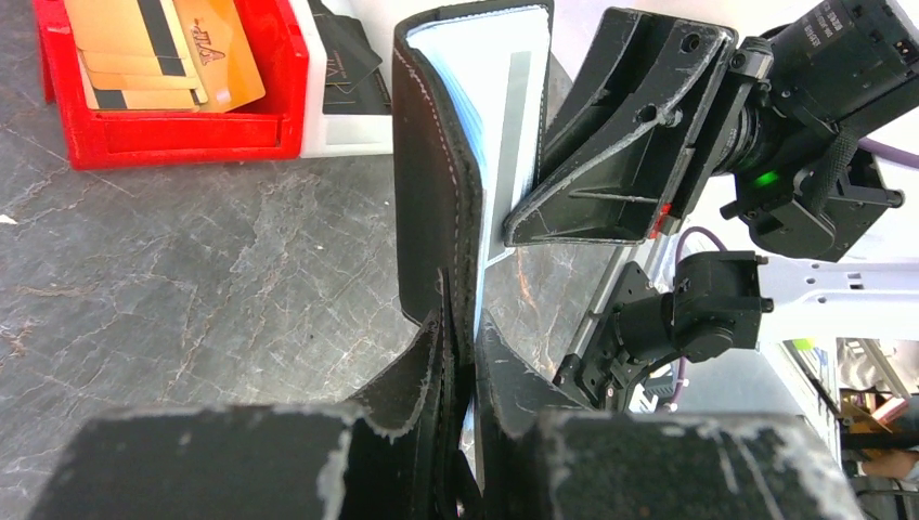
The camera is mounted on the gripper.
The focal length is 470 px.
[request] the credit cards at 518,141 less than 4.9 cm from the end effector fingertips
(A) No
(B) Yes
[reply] A
